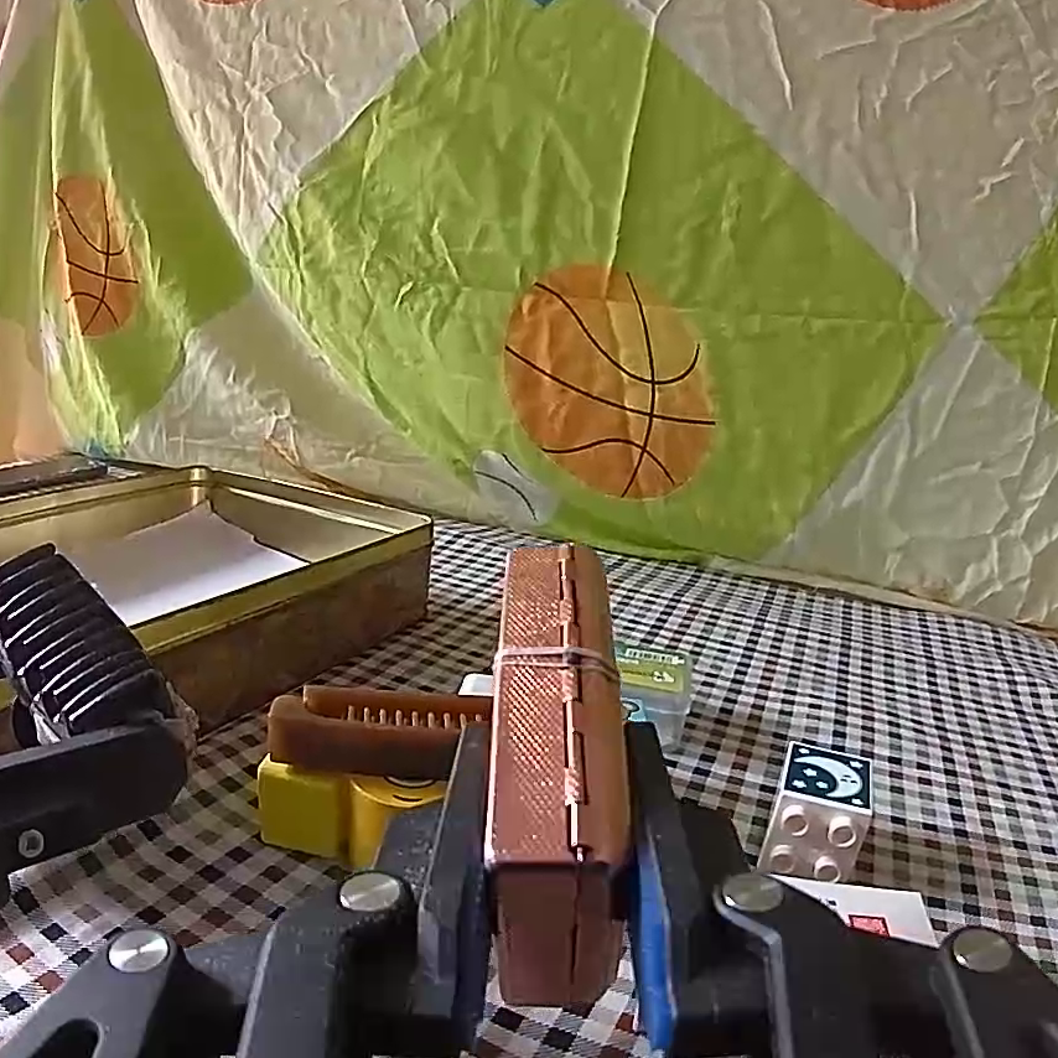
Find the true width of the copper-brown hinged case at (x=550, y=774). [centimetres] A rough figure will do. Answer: roughly 2 centimetres
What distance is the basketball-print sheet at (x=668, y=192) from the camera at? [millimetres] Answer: roughly 474 millimetres
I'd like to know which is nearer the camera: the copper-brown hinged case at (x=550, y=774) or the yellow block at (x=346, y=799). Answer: the copper-brown hinged case
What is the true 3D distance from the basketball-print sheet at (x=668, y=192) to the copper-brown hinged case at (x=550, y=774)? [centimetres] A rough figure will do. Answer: roughly 47 centimetres
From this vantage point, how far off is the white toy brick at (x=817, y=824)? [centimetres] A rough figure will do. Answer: roughly 22 centimetres
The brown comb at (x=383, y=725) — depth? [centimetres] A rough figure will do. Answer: roughly 20 centimetres
